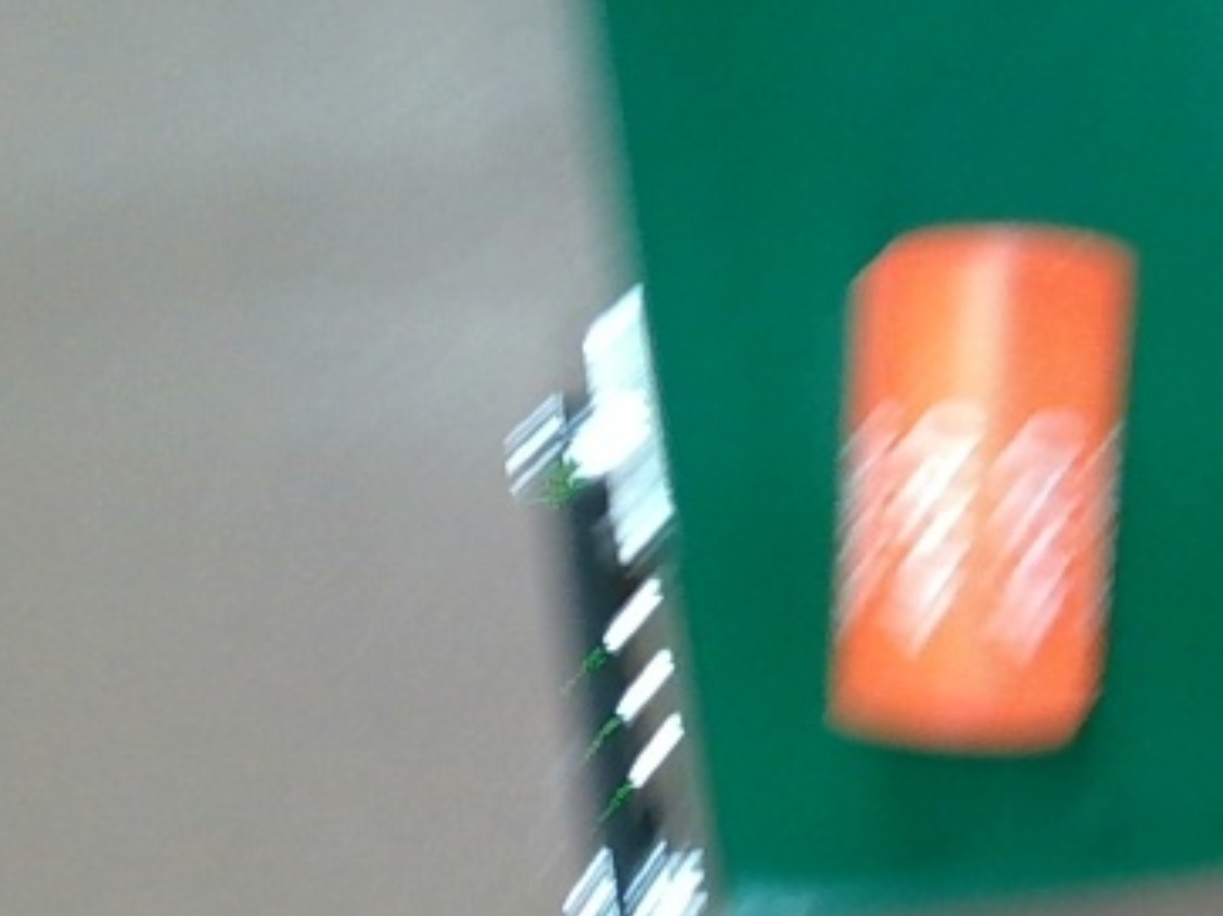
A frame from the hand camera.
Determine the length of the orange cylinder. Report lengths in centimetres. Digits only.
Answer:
9.6
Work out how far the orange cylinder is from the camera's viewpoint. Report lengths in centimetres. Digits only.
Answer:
23.2
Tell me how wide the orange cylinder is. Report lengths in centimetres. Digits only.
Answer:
5.1
